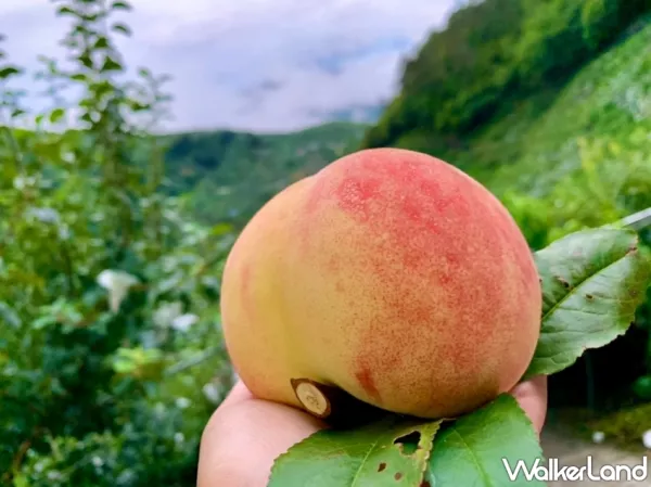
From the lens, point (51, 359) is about 46.7 centimeters away.
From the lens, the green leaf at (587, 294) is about 32.1 centimeters away.
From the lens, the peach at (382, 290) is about 27.8 centimeters away.
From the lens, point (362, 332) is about 28.0 centimeters away.
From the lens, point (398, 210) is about 28.4 centimeters away.
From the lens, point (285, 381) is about 30.7 centimeters away.
